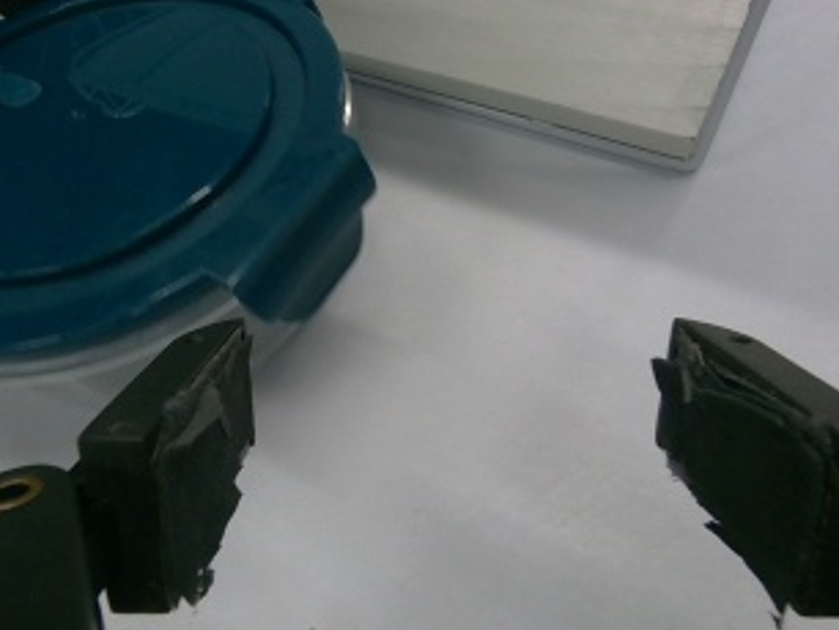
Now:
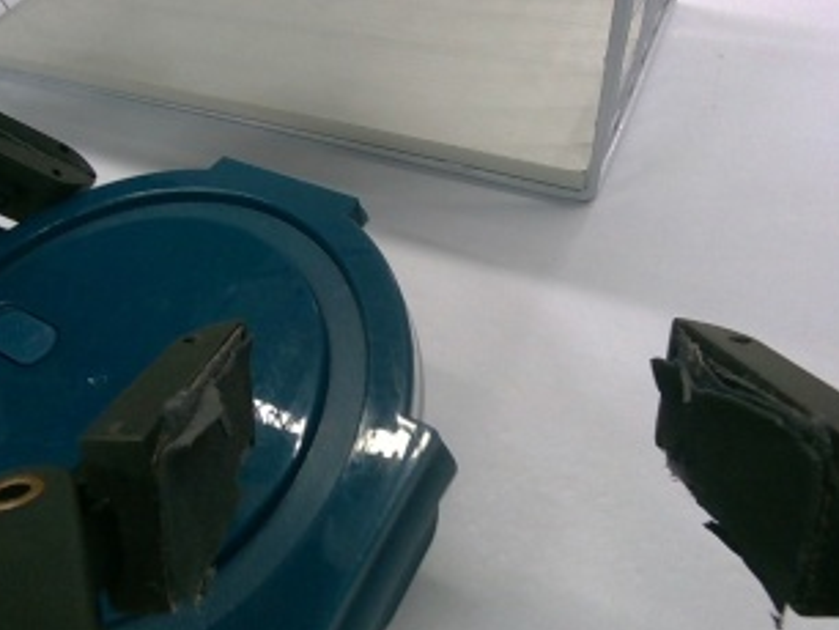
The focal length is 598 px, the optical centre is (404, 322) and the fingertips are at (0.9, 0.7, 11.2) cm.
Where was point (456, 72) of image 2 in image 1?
[545, 20]
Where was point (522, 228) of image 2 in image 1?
[620, 200]
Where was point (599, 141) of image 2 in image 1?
[709, 107]
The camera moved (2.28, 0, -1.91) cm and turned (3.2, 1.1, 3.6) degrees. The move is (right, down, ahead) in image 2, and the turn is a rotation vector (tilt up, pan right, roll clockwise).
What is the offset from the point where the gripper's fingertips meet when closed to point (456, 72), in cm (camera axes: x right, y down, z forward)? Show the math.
Same point in image 1: (545, 20)
Lens distortion: small
With the camera's turn undone = (545, 20) rotated by (-3.2, -1.1, -3.6) degrees = (512, 54)
Shift in x = 512 - 456 = 56 px
Pixels from centre = 512 - 404 = 108 px
Depth = (focal length * move right - pixels from centre * move ahead) / shift = (598 * 2.28 - 108 * (-1.91)) / 56 = (1363.44 - (-206.28)) / 56 = 1569.72 / 56 = 28.0 cm
Right of the camera = (x - centre x) * depth / focal length = (456 - 404) * 28.0 / 598 = 2.4 cm
Down from the camera = (y - centre y) * depth / focal length = (72 - 322) * 28.0 / 598 = -11.7 cm
Offset = (right, down, depth) - fingertips = (2.4, -11.7, 28.0) - (0.9, 0.7, 11.2) = (1.5, -12.4, 16.8) cm
If I closed now, would that point be between the fingertips? no
